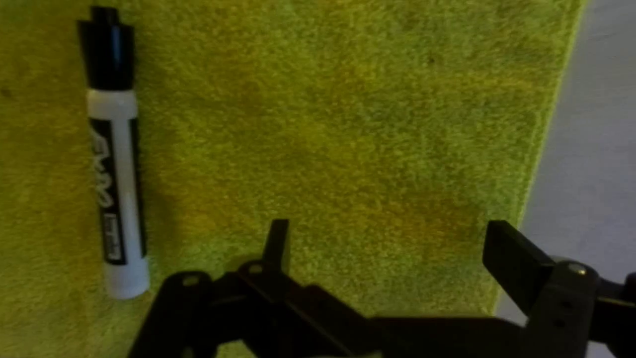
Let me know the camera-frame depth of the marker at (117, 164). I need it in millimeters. approx. 150 millimetres
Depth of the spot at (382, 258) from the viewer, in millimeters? approx. 177 millimetres
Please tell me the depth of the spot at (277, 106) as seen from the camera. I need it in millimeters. approx. 151 millimetres
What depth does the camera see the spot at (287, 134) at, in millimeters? approx. 156 millimetres
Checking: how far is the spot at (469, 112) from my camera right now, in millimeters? approx. 149 millimetres
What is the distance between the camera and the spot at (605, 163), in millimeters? approx. 158 millimetres
